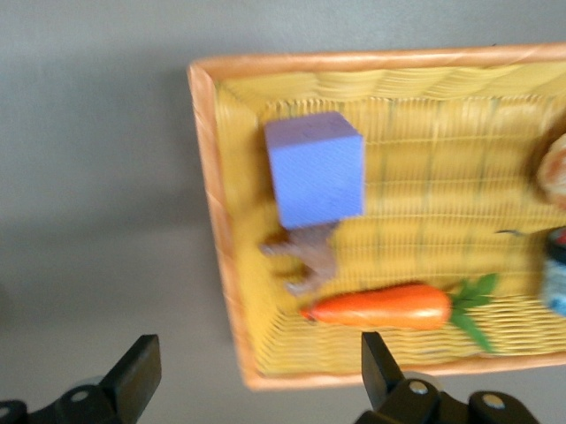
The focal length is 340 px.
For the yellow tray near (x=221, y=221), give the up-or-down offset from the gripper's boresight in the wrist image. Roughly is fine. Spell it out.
Up five centimetres
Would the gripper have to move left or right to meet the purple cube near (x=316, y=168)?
Right
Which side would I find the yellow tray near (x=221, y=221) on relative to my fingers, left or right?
Left
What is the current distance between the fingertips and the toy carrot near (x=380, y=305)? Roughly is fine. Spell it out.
Twenty-one centimetres
